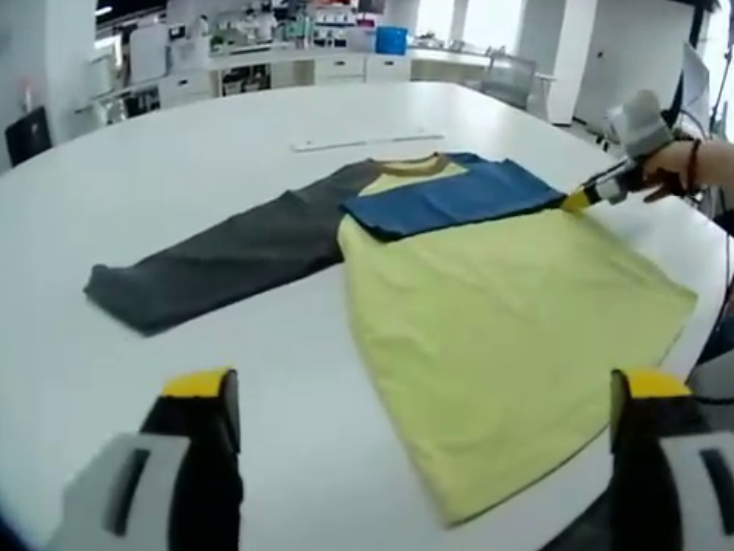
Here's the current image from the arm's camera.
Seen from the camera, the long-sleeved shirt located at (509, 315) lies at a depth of 0.25 m.
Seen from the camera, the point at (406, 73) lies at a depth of 2.23 m.
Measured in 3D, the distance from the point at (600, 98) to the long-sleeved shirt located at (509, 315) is 5.12 m.
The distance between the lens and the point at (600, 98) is 3.29 m.
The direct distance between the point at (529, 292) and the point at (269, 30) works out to 6.06 m.
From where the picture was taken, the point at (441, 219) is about 0.35 m away.
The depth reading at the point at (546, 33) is 2.80 m.
